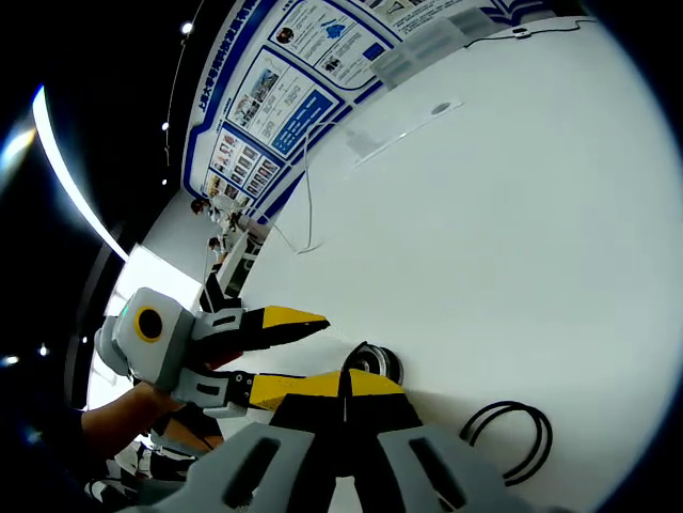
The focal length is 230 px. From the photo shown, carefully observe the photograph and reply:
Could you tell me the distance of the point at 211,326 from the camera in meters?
0.156

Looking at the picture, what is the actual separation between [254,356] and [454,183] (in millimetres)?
372

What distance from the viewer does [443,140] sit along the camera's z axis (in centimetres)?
23.7

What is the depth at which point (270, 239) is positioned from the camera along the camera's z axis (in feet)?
2.300

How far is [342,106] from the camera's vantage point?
1.784m

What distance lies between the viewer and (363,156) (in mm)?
406

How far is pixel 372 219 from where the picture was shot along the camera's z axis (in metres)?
0.268

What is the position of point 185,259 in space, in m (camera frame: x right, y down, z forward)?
(-2.960, -0.111, 3.409)

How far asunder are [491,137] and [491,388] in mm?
225

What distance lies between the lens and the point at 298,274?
14.25 inches

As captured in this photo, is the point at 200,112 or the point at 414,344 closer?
the point at 414,344

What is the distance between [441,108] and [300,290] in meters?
0.376

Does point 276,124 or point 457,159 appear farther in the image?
point 276,124

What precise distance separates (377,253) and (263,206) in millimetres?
3531

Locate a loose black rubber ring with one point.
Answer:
(502, 406)

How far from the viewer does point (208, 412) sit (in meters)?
0.113

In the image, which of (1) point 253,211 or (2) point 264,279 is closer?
(2) point 264,279

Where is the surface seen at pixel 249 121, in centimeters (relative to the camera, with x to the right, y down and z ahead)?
(-111.2, -165.0, 204.5)
